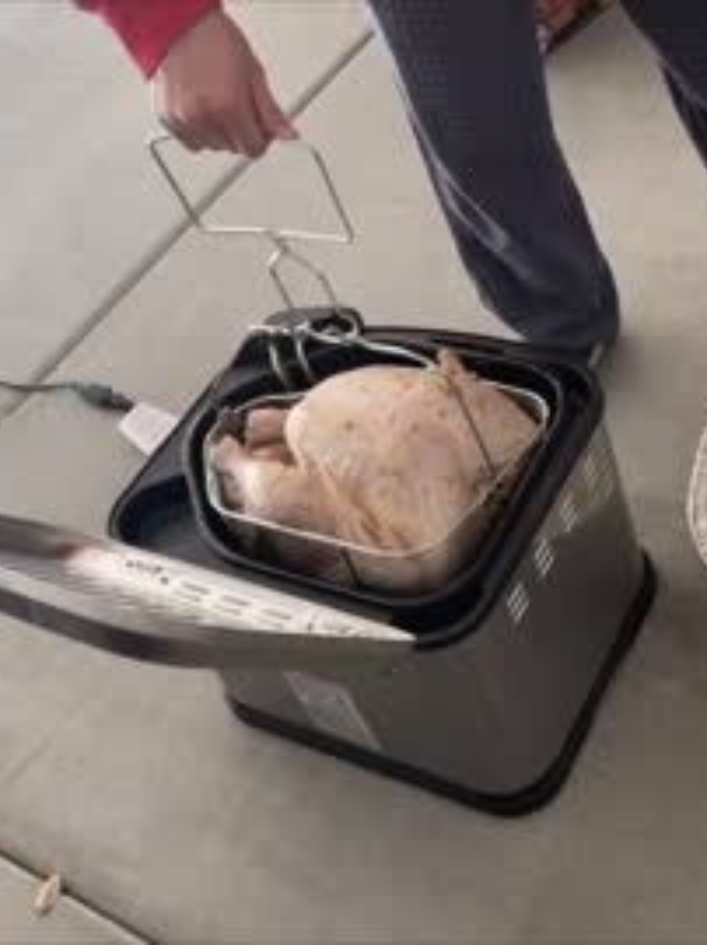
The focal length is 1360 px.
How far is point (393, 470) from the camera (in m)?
1.027
